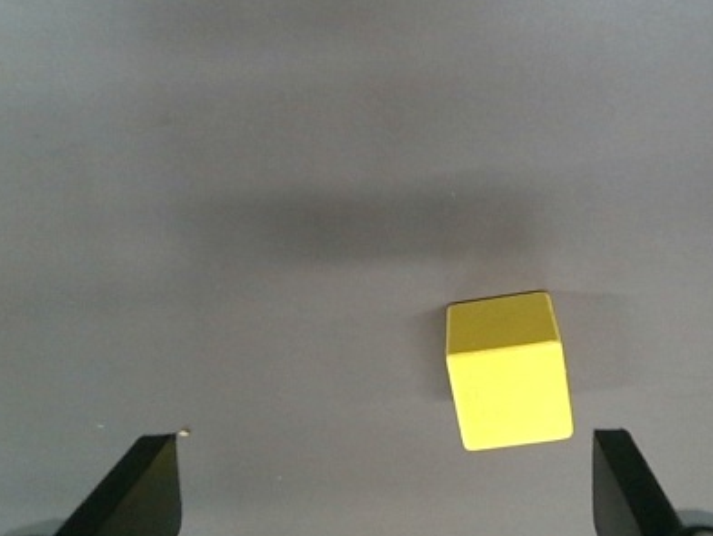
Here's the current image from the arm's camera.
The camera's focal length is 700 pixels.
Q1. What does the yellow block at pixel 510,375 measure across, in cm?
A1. ~5.0 centimetres.

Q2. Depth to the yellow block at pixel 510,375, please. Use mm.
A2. ~296 millimetres.

